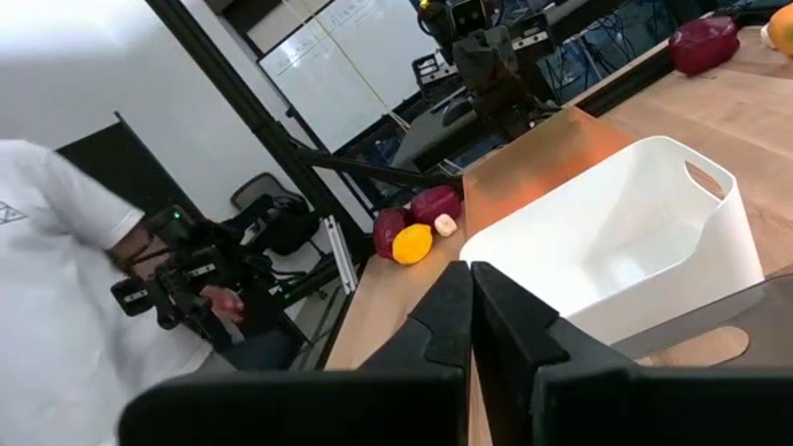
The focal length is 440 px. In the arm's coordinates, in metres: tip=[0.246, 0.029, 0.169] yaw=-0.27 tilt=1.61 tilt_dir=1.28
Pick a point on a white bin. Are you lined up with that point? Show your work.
White bin: pixel (628, 246)
Where the gripper would land, going straight down: below the image
Gap right in the image ≈ 0.074 m
Gap up in the image ≈ 0.261 m
Image right, in the arm's axes = (cos(yaw), sin(yaw)) = (cos(-0.27), sin(-0.27)) = (0.964, -0.267)
Image up, in the arm's axes = (-sin(yaw), cos(yaw)) = (0.267, 0.964)
Move = gap right × image right + gap up × image up = 0.074 × (0.964, -0.267) + 0.261 × (0.267, 0.964) = (0.141, 0.232) m
Goal = tip + move = (0.246, 0.029) + (0.141, 0.232) = (0.387, 0.261) m
Length of the move = √(0.141² + 0.232²) = 0.271 m
Lined up (within 0.02 m)? 0.271 ≥ 0.02, so no
